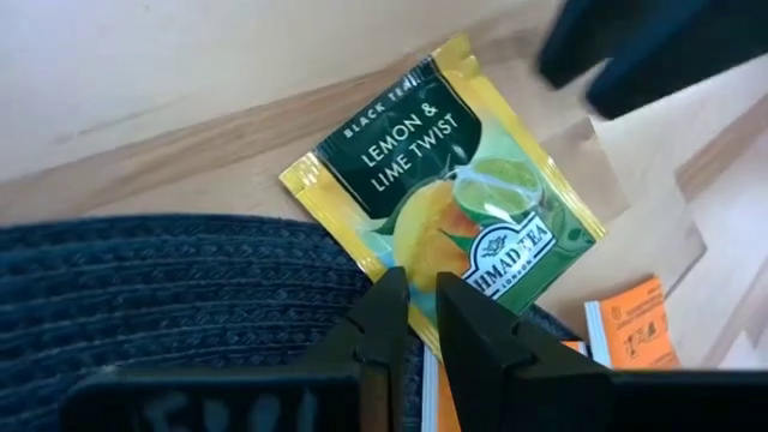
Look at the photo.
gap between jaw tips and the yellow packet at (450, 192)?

28 mm

